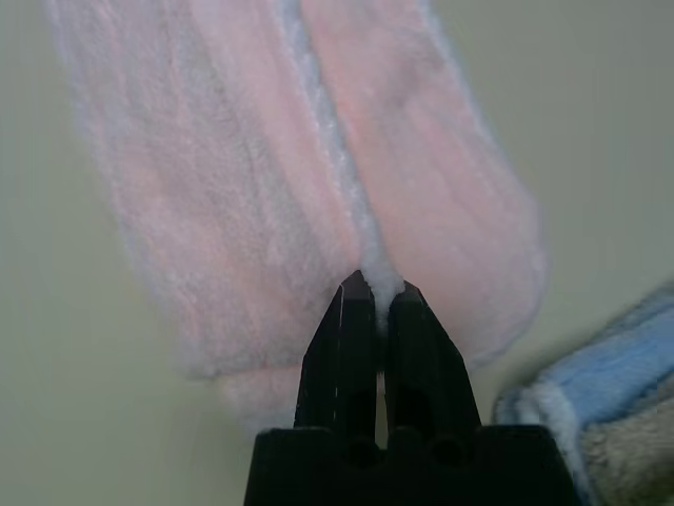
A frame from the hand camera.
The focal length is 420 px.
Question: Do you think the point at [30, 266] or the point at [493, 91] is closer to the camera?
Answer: point at [30, 266]

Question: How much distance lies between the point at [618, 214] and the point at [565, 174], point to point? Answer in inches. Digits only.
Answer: 1.3

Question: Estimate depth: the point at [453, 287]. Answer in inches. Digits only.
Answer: 6.6

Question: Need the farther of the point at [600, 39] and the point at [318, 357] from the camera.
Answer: point at [600, 39]

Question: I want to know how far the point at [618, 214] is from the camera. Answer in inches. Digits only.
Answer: 7.7

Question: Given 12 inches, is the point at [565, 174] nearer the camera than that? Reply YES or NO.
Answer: YES.

